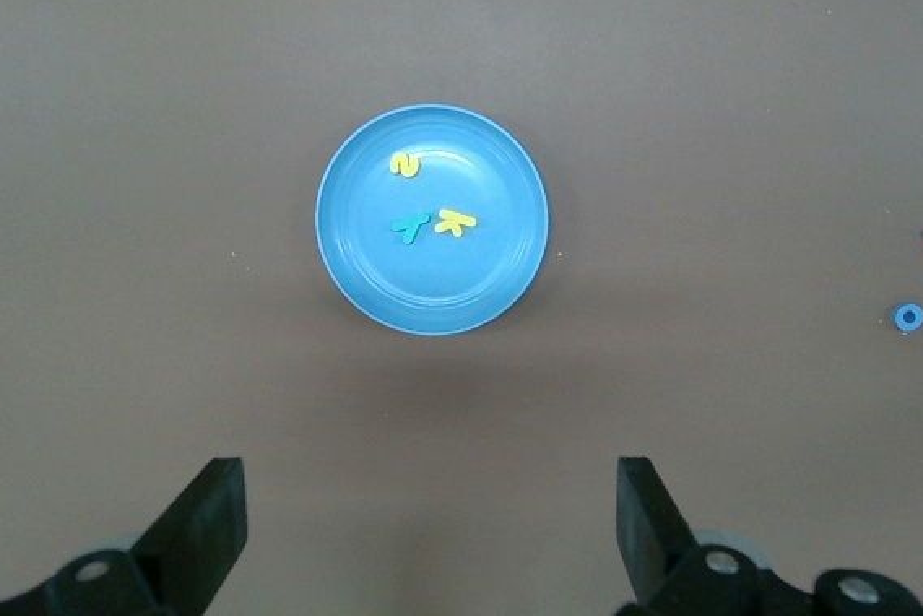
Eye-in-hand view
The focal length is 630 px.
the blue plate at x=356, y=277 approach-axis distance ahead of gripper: 15.3in
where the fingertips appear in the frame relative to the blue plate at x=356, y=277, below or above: Below
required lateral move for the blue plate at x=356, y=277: Left
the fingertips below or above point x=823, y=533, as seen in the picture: Above
